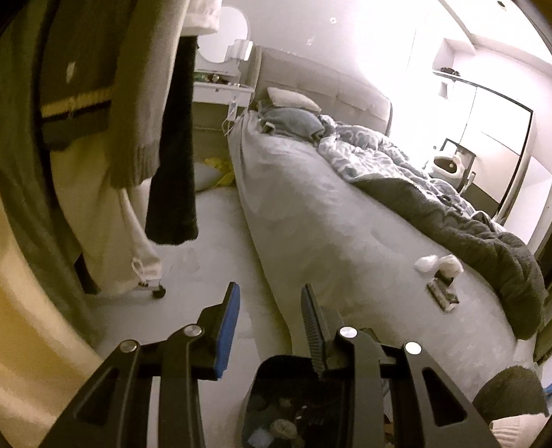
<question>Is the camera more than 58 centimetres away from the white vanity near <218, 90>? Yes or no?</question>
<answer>yes</answer>
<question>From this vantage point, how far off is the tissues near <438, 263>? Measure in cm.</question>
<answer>The depth is 40.0 centimetres.</answer>
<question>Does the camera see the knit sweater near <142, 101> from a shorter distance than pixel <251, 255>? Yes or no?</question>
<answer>yes</answer>
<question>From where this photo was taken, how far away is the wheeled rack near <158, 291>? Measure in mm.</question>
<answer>Estimated at 647 millimetres.</answer>
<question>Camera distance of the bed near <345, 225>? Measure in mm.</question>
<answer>Roughly 509 millimetres.</answer>
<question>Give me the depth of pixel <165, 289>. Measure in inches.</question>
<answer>26.6 inches from the camera.</answer>
